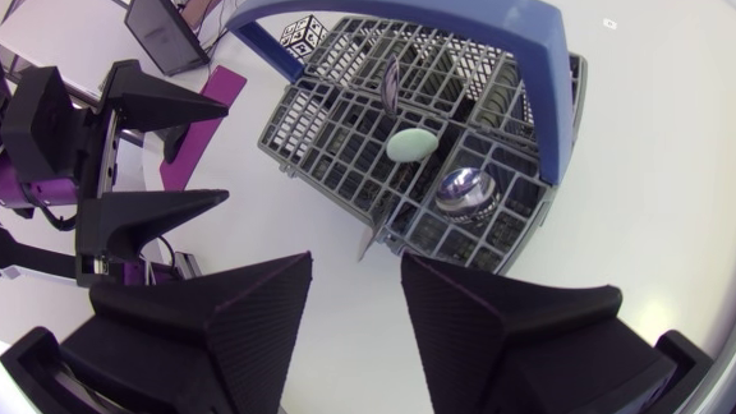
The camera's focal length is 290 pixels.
**Distance of the surface at <373, 32> from the lens?
A: 0.097 m
B: 0.205 m**
B

**Roughly how far is the surface at <510, 321> from the surface at <405, 45> in the actual scene?
A: 0.382 m
B: 0.753 m
C: 0.194 m**
C

**Depth to the surface at <332, 38>, please.
A: 0.230 m
B: 0.118 m
C: 0.060 m
D: 0.031 m**
A

**Looking at this photo, what's the depth of the surface at <383, 385>?
A: 0.248 m
B: 0.064 m
C: 0.126 m**
A

